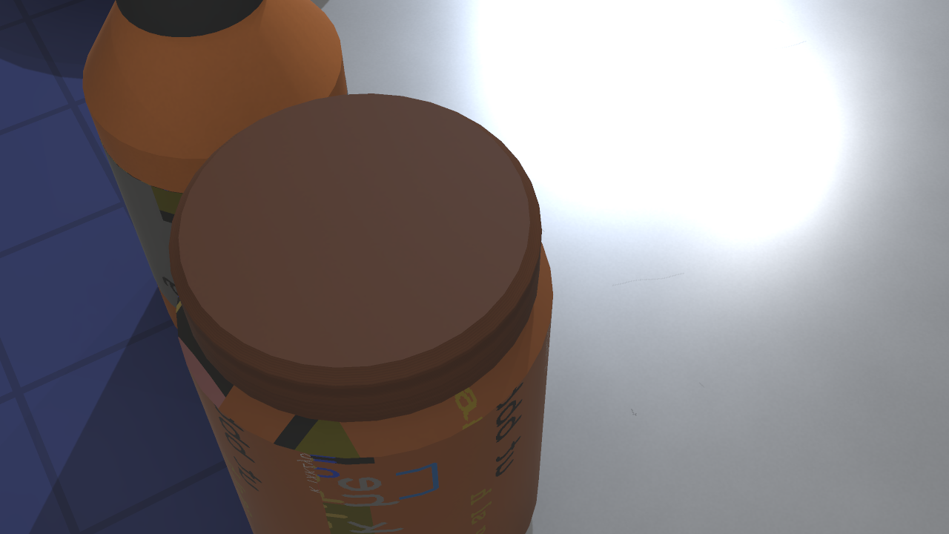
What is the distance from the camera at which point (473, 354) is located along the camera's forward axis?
17.8cm

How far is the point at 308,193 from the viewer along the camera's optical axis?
192 millimetres

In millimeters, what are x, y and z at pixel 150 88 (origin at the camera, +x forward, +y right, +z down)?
(224, -63, -34)

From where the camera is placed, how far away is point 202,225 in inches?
7.42

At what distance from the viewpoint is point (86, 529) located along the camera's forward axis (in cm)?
26.2

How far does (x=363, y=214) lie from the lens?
0.190m

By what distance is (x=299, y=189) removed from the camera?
0.193 meters

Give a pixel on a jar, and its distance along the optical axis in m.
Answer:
[368,319], 0.177 m

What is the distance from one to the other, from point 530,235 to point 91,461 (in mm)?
141

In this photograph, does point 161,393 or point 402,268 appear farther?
point 161,393

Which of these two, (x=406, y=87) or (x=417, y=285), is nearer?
(x=417, y=285)

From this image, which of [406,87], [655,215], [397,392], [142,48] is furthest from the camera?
[406,87]

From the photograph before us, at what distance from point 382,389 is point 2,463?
5.54 inches

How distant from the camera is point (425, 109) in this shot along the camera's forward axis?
204 mm

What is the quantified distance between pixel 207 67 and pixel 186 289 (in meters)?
0.058

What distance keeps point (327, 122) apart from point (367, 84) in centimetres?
14.8

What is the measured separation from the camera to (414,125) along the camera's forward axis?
20.1cm

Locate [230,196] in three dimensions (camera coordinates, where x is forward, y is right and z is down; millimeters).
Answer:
(192, -40, -12)
